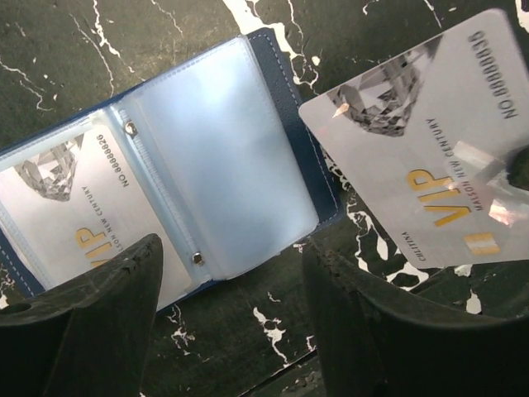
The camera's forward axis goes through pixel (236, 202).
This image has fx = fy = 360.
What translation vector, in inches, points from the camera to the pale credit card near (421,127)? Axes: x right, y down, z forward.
(2.0, -0.8, 3.9)
